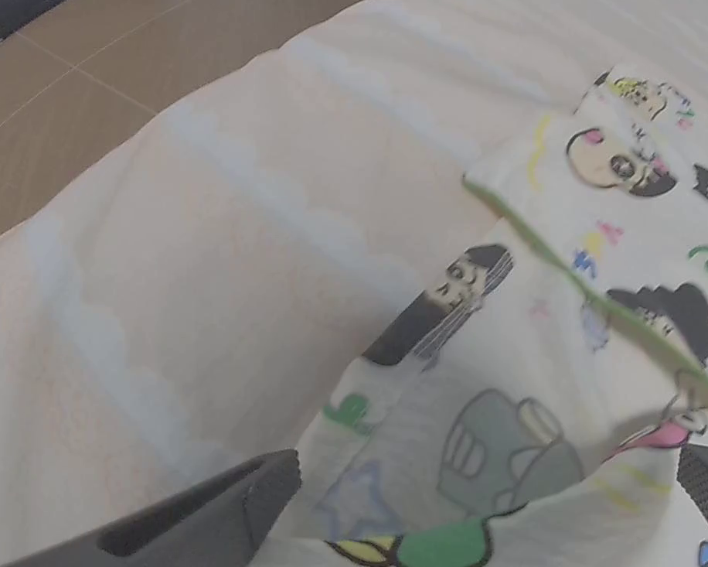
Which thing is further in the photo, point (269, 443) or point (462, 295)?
point (462, 295)

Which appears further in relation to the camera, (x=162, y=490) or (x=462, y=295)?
(x=462, y=295)

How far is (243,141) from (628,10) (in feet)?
1.294

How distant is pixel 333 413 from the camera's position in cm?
11.2

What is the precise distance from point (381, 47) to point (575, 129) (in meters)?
0.122

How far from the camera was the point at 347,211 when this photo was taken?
0.148 metres

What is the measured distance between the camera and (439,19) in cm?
22.9

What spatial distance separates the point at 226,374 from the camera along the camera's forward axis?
0.117 m

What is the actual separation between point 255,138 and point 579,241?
13.8 cm

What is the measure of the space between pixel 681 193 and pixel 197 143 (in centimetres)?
20.7

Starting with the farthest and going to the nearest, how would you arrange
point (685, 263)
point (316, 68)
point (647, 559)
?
point (316, 68) > point (685, 263) > point (647, 559)

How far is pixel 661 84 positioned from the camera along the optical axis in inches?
8.17

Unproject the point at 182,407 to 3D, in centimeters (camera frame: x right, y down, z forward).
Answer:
(-4.9, 3.4, 11.1)

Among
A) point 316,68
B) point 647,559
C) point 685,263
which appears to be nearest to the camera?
point 647,559

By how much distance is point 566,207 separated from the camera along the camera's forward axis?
0.137 metres

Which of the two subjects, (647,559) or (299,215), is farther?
(299,215)

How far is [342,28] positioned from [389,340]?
0.195 metres

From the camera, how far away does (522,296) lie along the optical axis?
132mm

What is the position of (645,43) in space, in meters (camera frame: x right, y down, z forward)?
(0.238, -0.212, 0.246)

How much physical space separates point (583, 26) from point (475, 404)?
31.2 cm

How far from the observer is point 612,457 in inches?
3.94

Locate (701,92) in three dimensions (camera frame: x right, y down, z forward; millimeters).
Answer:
(268, -157, 216)

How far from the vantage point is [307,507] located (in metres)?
0.103
